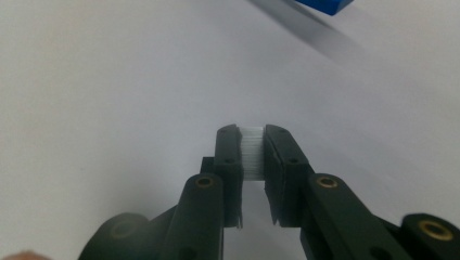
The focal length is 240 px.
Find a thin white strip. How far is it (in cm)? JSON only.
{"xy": [251, 151], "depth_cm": 9.5}
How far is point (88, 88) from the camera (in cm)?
16.6
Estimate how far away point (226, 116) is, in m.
0.152
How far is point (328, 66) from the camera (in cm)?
16.2
